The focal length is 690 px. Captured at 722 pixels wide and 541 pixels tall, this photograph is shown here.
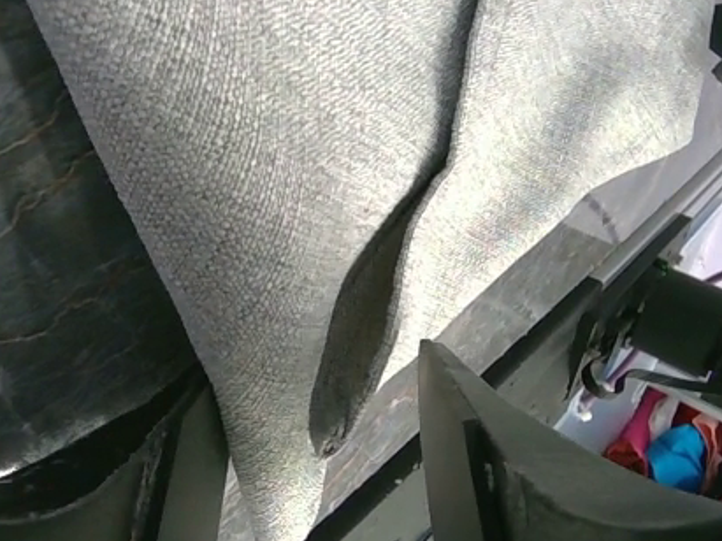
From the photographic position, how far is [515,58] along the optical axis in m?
0.170

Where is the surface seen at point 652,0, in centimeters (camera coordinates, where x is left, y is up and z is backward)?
(-9.3, 8.6, -22.2)

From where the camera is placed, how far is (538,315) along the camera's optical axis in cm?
34.7

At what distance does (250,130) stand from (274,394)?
2.08 inches

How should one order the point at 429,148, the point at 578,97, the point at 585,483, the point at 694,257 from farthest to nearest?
the point at 694,257 → the point at 578,97 → the point at 429,148 → the point at 585,483

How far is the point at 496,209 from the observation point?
185 mm

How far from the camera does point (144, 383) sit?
13.5 cm

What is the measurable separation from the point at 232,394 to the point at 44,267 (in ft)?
0.137

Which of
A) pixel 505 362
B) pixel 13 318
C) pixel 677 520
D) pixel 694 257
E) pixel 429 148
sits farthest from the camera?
pixel 694 257

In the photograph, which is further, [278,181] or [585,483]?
[278,181]

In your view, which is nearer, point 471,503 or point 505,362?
point 471,503

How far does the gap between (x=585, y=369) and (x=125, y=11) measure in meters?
0.399

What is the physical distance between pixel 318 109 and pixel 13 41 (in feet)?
0.169

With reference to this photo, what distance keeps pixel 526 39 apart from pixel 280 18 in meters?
0.084

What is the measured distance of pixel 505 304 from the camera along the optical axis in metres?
0.297

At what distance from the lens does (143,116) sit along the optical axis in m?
0.094

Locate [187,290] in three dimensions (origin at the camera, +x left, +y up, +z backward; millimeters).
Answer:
(30, -3, -116)

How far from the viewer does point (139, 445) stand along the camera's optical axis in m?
0.089

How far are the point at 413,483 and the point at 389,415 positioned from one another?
68mm

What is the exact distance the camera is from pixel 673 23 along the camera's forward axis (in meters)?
0.239

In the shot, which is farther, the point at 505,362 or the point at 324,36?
the point at 505,362

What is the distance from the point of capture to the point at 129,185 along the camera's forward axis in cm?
10.3

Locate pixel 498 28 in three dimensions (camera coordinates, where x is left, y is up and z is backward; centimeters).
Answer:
(-3.1, 5.6, -16.0)
